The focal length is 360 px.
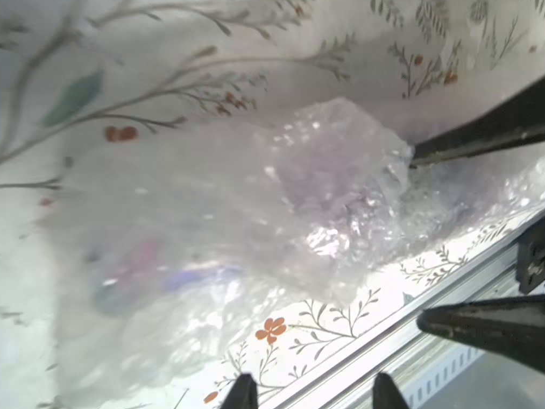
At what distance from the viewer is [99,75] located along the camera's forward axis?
13.9cm

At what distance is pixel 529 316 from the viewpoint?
0.13 metres

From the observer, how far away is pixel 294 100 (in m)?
0.17

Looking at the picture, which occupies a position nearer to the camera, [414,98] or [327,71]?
[327,71]

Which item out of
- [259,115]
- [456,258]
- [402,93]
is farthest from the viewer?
[456,258]

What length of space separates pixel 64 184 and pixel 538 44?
0.30 m

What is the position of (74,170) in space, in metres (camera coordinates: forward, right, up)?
(0.148, -0.075, 0.013)

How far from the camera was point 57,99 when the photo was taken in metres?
0.14

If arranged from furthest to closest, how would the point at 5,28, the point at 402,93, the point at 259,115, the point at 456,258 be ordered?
the point at 456,258
the point at 402,93
the point at 259,115
the point at 5,28

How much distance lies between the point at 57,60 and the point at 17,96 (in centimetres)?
1.7

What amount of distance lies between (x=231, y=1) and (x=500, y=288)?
1.105 ft

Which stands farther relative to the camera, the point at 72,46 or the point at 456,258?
the point at 456,258

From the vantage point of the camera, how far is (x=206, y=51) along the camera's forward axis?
0.493ft

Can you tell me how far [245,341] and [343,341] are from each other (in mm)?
78

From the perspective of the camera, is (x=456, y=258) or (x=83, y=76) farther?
(x=456, y=258)

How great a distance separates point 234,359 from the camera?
219 millimetres

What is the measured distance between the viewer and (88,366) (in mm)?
181

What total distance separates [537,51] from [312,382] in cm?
27.2

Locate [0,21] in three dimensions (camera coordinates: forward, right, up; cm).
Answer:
(12.3, -8.6, 5.5)

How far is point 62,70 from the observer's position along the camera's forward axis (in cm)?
13.4

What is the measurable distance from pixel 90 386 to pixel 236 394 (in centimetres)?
13.0

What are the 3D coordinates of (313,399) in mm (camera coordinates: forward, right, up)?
(266, 31, -131)

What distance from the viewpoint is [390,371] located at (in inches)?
11.75
